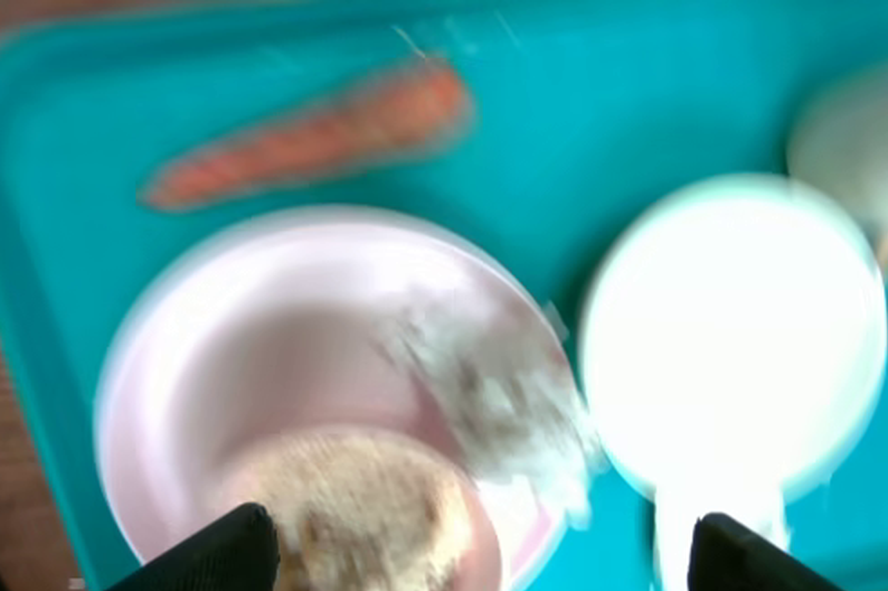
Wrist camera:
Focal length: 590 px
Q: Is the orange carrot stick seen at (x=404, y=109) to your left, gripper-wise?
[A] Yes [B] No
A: [A] Yes
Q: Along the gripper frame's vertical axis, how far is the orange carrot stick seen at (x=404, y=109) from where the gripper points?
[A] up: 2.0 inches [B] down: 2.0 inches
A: [A] up: 2.0 inches
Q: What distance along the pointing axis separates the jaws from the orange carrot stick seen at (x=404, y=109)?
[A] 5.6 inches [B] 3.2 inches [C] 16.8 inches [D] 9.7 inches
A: [A] 5.6 inches
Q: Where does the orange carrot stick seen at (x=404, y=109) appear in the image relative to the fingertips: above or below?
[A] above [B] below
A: [A] above
